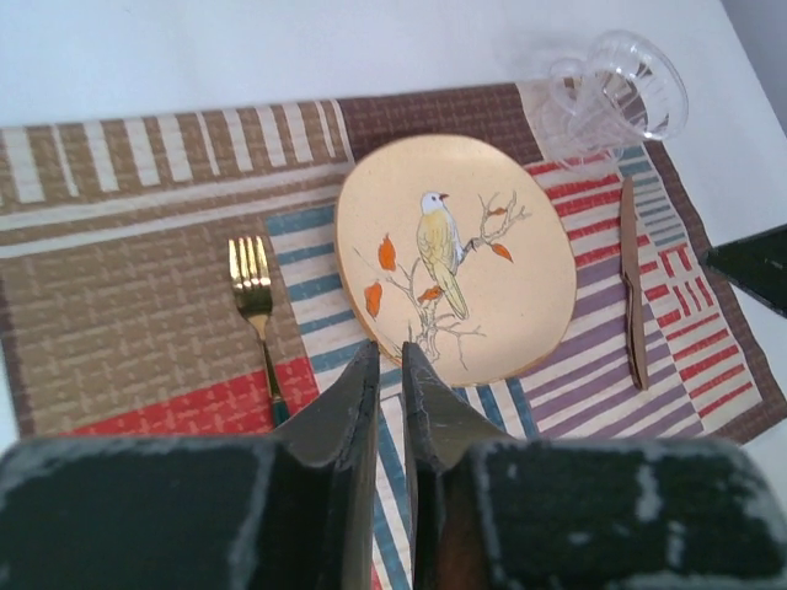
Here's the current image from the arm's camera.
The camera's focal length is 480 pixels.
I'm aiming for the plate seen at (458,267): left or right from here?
Right
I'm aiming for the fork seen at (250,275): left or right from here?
Left
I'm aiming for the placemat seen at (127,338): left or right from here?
Left
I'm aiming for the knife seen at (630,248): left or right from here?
Right
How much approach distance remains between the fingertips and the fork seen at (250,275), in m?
Around 0.135 meters
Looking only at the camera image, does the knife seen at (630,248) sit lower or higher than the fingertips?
Higher
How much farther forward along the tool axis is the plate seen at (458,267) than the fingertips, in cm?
Around 17.6 centimeters
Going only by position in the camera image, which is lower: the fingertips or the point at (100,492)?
The point at (100,492)
